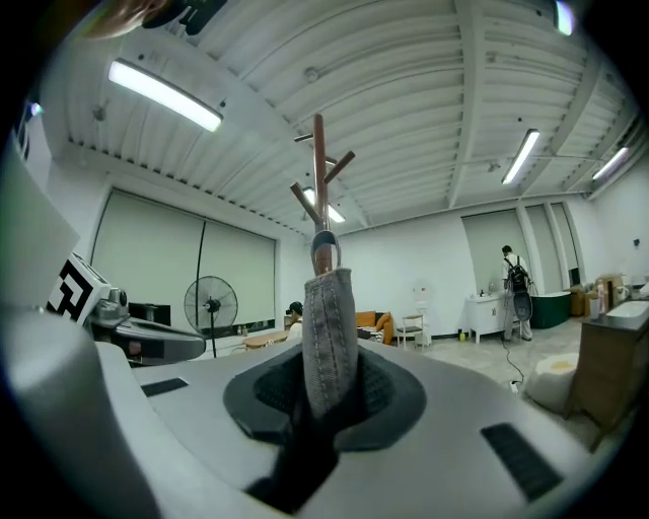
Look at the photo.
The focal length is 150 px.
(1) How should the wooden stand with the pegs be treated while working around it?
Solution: Gently, without knocking it over.
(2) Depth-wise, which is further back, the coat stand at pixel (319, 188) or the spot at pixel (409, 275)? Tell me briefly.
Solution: The spot at pixel (409, 275) is the farther one.
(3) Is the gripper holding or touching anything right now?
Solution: It seems to be holding a grey fabric item with a loop at the top.
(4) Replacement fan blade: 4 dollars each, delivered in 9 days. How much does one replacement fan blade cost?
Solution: One replacement fan blade costs 4 dollars.
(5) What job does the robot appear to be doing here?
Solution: It appears to be hanging a fabric item on a wooden stand, or taking it off.
